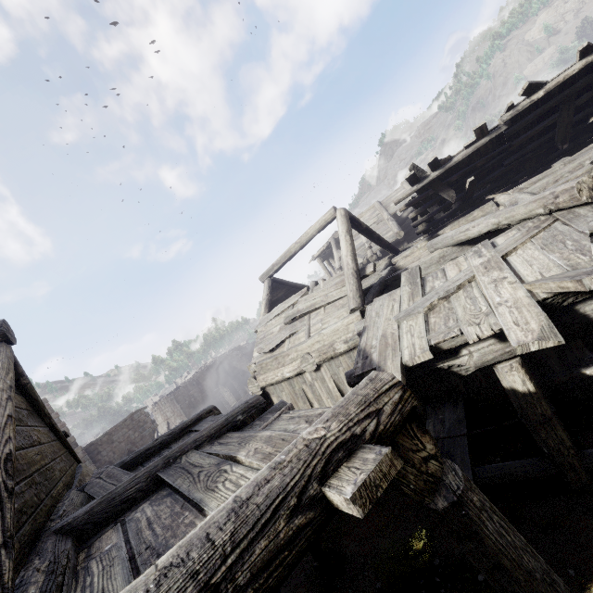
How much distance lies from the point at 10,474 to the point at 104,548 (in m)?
0.88

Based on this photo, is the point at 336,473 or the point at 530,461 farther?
the point at 530,461

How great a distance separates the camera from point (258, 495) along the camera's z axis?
150 cm

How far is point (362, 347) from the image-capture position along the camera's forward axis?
6148 millimetres

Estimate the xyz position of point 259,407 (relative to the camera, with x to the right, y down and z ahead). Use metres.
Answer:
(-0.48, 1.45, 3.88)

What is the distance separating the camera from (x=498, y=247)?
5.65 m

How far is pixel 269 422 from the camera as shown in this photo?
10.4 ft

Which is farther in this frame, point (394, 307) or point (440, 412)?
point (440, 412)

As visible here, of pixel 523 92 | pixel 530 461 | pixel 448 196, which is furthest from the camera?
pixel 448 196

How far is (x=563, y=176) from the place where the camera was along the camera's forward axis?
8.45m

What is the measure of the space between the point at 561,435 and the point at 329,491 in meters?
5.04

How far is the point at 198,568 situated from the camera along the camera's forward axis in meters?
1.24

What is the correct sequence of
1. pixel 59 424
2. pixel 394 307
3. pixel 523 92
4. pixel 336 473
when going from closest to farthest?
pixel 336 473 < pixel 394 307 < pixel 523 92 < pixel 59 424

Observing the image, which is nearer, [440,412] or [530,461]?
[530,461]

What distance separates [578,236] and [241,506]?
19.1ft

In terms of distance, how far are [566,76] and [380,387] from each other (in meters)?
11.7

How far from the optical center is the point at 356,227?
1227cm

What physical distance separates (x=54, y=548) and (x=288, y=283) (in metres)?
13.1

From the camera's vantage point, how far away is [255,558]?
131 cm

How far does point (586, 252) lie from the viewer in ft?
13.6

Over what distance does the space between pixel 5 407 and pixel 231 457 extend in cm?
244

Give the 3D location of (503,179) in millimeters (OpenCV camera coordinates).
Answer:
(8272, -4682, 11844)

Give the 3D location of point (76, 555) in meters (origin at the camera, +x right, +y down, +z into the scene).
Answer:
(-1.70, 2.00, 2.29)
